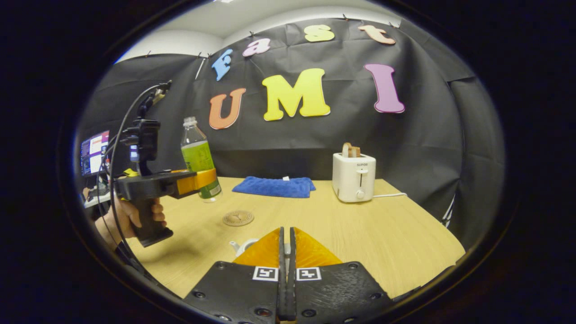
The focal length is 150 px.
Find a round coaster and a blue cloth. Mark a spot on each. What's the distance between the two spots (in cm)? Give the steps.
Round coaster: pixel (238, 218), depth ≈ 39.5 cm
Blue cloth: pixel (273, 186), depth ≈ 66.2 cm
Offset across the image ≈ 12.0 cm
Depth offset = 66.2 − 39.5 = 26.7 cm
Distance = √(offset across the image² + depth offset²) = √(12.0² + 26.7²) = 29.3 cm
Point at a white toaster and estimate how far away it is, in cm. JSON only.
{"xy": [353, 177], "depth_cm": 43.8}
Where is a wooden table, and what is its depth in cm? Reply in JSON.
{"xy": [315, 216], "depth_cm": 40.3}
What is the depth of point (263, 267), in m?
0.07
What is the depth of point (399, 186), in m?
0.60
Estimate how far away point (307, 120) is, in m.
0.69
